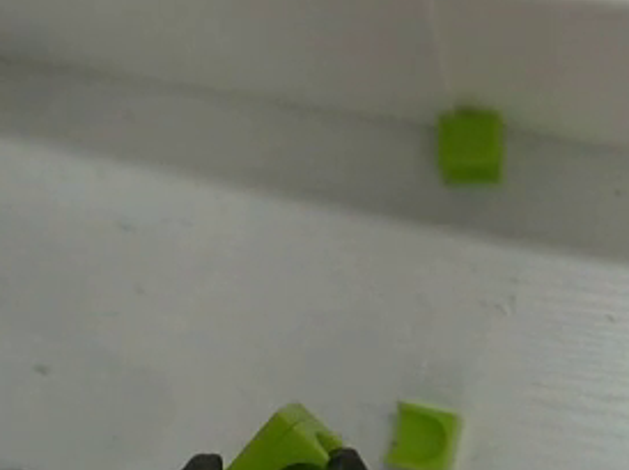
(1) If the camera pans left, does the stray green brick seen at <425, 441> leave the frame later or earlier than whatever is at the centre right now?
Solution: earlier
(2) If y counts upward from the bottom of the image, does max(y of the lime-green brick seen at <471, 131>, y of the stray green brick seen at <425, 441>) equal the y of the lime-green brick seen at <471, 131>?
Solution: yes
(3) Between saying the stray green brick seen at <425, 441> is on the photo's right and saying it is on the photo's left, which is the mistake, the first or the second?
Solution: the second
